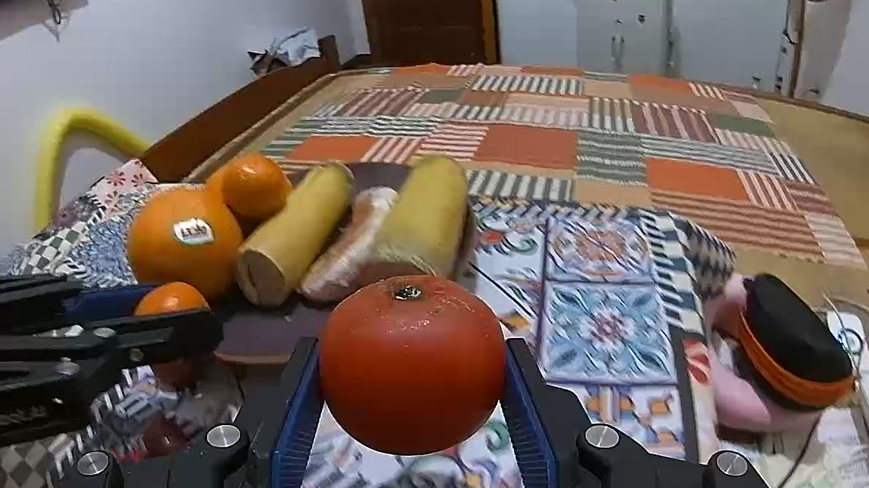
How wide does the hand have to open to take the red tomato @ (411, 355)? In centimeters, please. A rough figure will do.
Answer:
I'd estimate 5 cm.
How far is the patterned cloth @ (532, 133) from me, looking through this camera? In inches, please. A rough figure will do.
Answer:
The camera is 33 in from the patterned cloth @ (532, 133).
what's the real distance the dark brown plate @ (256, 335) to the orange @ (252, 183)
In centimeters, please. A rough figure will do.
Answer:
~8 cm
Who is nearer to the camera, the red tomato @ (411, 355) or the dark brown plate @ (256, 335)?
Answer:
The red tomato is in front.
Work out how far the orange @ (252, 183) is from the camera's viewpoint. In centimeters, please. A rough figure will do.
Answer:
24 cm or so.
